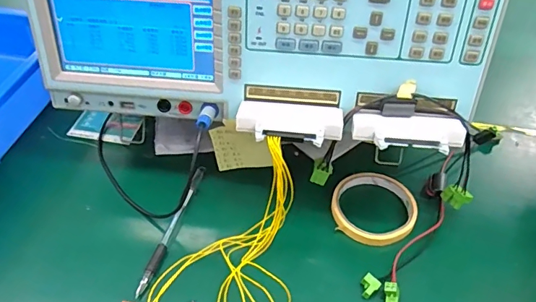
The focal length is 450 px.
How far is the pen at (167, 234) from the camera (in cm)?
46.2
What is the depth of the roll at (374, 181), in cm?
47.5
